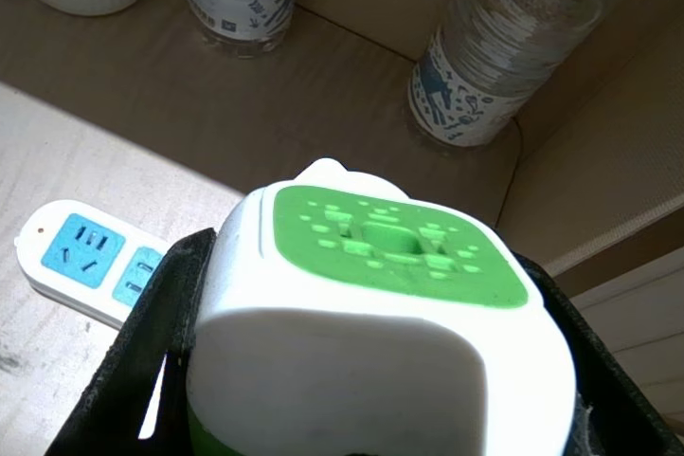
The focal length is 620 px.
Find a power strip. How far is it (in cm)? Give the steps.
Location: (89, 259)
Opposite edges: (61, 302), (106, 213)
Apparent size = sqrt((106 - 61)^2 + (302 - 213)^2) = 100 px
True size ≈ 5.5 cm
Distance from the camera = focal length * true size / apparent size = 620 * 5.5 / 100 = 34.1 cm
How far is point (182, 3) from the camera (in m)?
0.430
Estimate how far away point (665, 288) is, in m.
0.741
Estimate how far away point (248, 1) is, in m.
0.369
